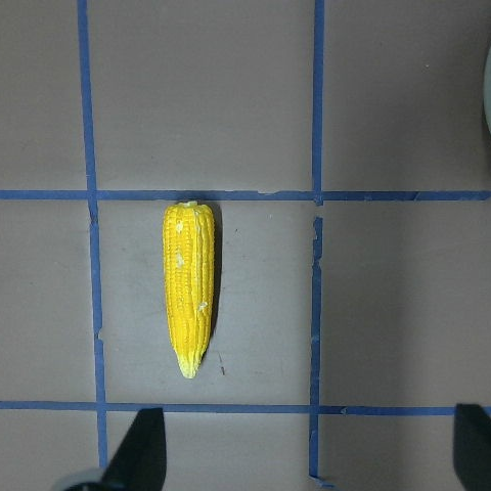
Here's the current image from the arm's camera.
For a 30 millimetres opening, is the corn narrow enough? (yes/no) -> no
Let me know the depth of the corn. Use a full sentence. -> The camera is separated from the corn by 456 millimetres.
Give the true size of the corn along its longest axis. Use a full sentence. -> Based on the photo, the length of the corn is estimated at 184 millimetres.
